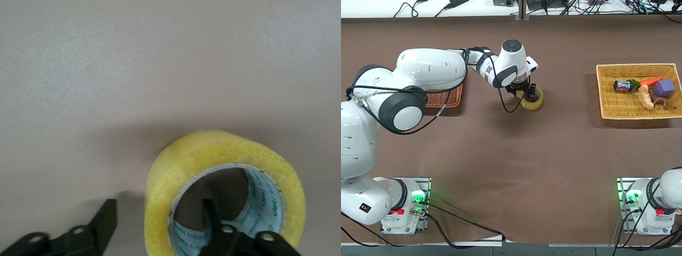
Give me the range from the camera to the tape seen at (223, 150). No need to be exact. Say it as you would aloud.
twelve centimetres
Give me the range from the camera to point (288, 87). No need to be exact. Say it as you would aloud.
seventeen centimetres
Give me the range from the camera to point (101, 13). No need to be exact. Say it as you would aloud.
fourteen centimetres
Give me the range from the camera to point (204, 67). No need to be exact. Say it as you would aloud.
sixteen centimetres
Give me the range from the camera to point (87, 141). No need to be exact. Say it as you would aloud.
fifteen centimetres
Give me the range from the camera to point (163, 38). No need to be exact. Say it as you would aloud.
fifteen centimetres
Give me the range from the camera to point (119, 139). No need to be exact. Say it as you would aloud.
sixteen centimetres
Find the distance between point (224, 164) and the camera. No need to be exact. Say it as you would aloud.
twelve centimetres
